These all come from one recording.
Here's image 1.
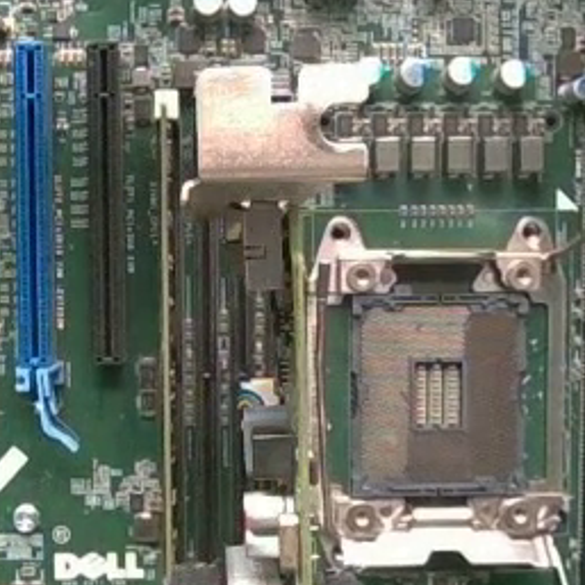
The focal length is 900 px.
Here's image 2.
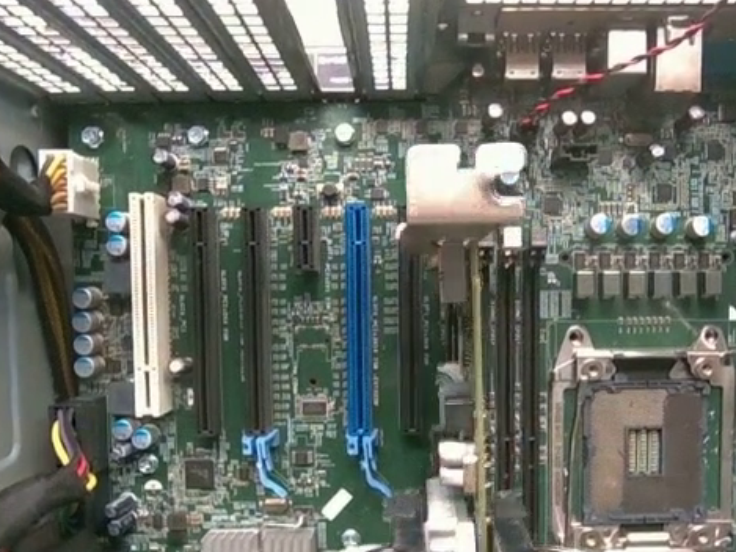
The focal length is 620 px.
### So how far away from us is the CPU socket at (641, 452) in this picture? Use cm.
It's roughly 25.5 cm from the lens.

